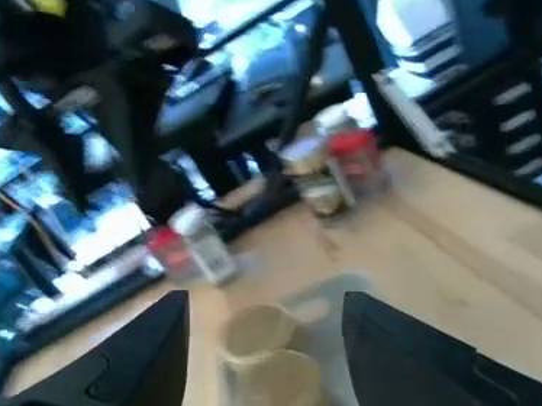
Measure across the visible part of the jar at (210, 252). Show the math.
True size ≈ 11.4 cm
Edge pixels: (181, 209), (228, 278)
Apparent size = sqrt((228 - 181)^2 + (278 - 209)^2) = 83 px
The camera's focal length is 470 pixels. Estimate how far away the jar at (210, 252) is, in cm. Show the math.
Distance from the camera = focal length * true size / apparent size = 470 * 11.4 / 83 = 64.6 cm
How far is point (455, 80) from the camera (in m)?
0.734
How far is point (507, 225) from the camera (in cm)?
45.2
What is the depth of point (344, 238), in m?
0.580
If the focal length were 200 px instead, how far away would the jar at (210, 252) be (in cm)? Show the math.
Distance from the camera = focal length * true size / apparent size = 200 * 11.4 / 83 = 27.5 cm
